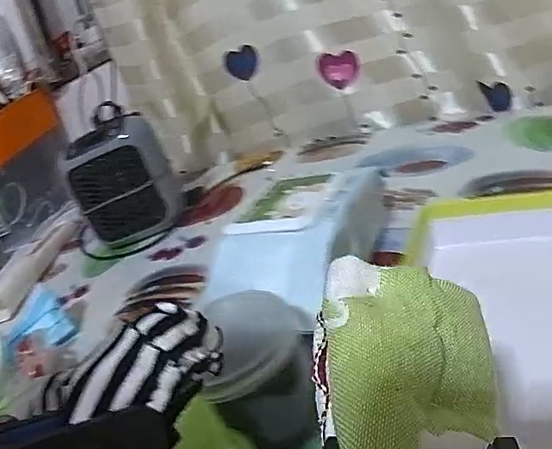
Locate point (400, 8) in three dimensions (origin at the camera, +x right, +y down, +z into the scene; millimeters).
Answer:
(136, -271, 607)

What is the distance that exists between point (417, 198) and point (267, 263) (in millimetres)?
184

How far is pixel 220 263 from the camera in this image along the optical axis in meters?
0.326

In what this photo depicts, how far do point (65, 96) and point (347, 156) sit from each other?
0.554 meters

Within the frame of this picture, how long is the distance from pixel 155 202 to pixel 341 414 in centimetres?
47.8

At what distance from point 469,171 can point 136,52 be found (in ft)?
1.564

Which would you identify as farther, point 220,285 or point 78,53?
point 78,53

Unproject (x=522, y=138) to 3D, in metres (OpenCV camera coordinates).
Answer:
(0.238, -0.093, 0.484)

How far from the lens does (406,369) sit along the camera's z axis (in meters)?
0.114

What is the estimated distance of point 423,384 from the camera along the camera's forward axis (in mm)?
111

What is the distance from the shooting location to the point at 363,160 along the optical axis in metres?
0.560

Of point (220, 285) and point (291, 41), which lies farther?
point (291, 41)

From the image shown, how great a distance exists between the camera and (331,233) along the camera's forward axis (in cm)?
30.9

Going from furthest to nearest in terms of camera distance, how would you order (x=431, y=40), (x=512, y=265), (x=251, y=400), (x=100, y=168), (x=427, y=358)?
(x=431, y=40) > (x=100, y=168) > (x=512, y=265) > (x=251, y=400) > (x=427, y=358)

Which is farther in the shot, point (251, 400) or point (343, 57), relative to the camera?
point (343, 57)

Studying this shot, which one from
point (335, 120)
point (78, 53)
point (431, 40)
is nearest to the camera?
point (431, 40)

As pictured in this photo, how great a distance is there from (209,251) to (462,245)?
0.242 metres

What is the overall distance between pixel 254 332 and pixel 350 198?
0.432 ft

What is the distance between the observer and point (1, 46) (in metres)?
0.818

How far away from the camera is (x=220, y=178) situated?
2.200 feet

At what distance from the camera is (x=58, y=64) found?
848 millimetres

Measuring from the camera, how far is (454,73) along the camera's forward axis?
2.008ft

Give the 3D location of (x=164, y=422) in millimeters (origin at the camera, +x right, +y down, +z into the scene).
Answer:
(-35, 57, 149)
